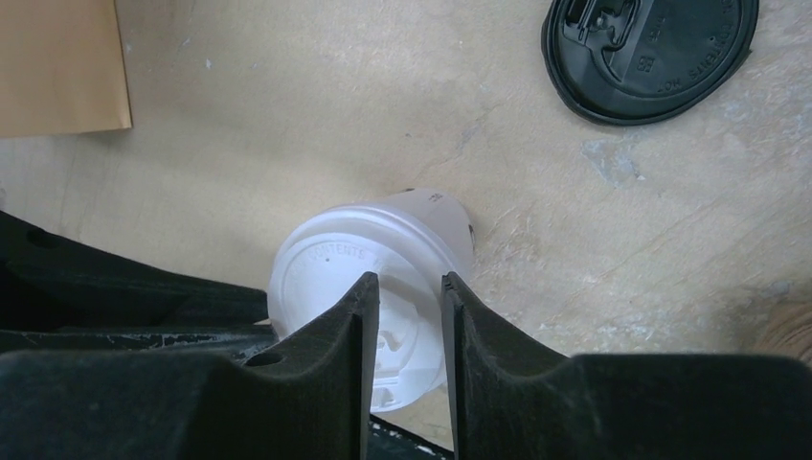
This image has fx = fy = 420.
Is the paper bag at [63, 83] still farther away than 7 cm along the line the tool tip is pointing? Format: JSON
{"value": true}

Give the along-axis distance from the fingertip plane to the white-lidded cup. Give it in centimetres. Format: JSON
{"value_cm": 1.4}

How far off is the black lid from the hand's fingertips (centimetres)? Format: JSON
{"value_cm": 15.2}

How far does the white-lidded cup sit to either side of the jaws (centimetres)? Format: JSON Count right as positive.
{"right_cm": -0.3}

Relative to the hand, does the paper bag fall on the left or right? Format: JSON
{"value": "left"}

